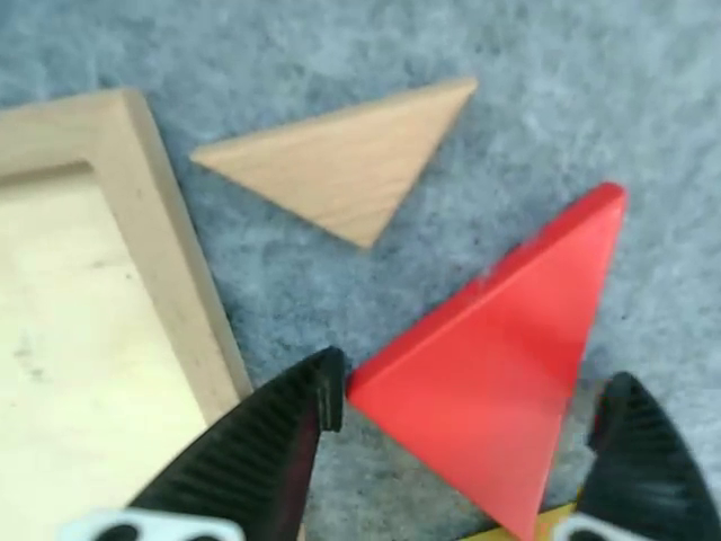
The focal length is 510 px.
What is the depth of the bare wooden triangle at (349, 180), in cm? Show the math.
Real span ≈ 2.4 cm
Edges: (332, 113), (368, 248)
Apparent span = √((368 - 332)² + (248 - 113)²) = 140 px
Depth = focal length · real span / apparent span = 510 · 2.4 / 140 = 8.7 cm
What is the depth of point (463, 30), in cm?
8.2
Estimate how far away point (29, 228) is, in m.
0.10
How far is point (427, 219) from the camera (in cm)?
9.8
